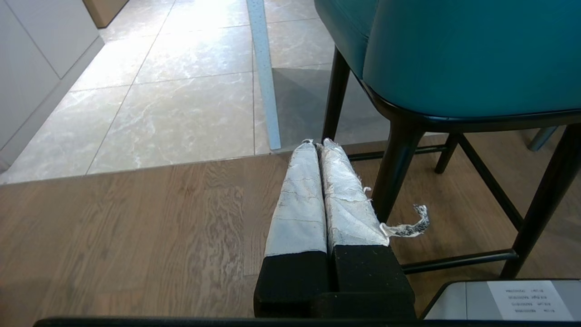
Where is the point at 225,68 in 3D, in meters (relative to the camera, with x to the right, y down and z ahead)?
(-0.335, -0.513, 1.513)

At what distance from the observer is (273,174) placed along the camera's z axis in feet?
3.33

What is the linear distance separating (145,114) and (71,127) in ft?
1.03

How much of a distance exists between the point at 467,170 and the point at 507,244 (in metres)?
0.27

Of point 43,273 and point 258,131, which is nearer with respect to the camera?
point 43,273

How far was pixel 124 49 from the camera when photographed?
1.75m

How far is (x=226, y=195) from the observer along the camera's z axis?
0.96m

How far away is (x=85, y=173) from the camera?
3.507ft

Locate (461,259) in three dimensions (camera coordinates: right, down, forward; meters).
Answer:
(0.373, 0.199, 0.640)

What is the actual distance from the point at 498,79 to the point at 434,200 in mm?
711

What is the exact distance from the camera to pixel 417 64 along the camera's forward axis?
0.27 m

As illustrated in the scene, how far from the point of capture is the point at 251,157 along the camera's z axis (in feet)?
3.52

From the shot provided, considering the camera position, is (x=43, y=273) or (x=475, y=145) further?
(x=475, y=145)

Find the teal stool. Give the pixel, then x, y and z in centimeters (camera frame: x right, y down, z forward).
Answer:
(454, 54), at (14.1, -9.8, 25.3)

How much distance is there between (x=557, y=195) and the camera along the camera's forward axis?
50.7cm

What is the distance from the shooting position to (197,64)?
1.56 m

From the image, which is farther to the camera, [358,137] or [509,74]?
[358,137]

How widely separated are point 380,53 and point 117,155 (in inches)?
44.26
